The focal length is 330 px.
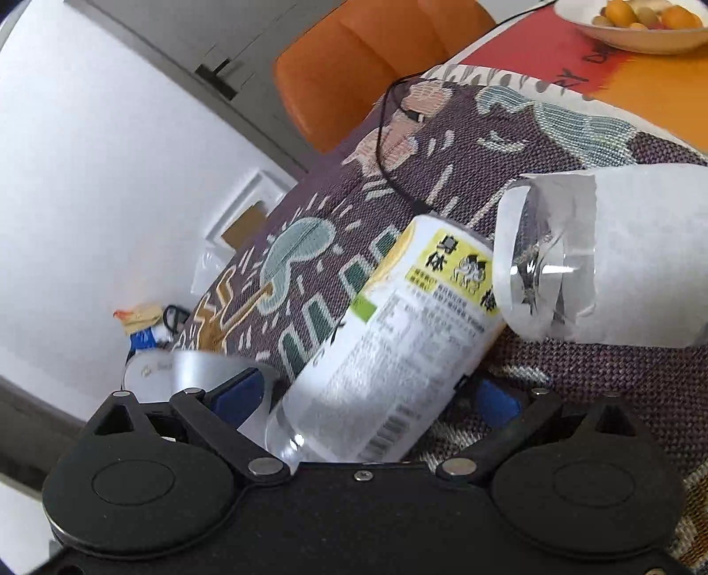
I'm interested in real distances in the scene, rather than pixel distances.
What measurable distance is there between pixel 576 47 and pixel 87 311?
2296mm

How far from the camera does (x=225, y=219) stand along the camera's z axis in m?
1.52

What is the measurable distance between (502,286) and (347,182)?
0.23 m

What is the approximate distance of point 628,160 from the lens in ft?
0.38

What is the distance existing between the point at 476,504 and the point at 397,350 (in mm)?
70

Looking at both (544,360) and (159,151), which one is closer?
(544,360)

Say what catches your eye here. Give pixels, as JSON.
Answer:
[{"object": "paper-wrapped glass", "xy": [620, 261]}, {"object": "black cable", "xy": [379, 146]}]

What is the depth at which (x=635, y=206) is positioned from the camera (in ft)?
0.23

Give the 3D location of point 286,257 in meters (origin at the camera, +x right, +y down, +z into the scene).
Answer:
(-0.076, -0.036, 0.322)

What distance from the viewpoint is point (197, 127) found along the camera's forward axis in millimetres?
1218

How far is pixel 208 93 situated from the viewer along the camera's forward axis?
114.0cm

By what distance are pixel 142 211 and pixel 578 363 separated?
1.76 m

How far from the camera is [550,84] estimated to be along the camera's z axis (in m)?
0.18

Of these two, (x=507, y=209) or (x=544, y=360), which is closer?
(x=507, y=209)

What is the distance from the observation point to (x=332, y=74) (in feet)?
1.71

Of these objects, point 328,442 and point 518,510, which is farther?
point 328,442

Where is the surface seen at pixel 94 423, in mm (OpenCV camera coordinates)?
(-71, 34, 61)

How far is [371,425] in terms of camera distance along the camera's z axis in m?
0.11
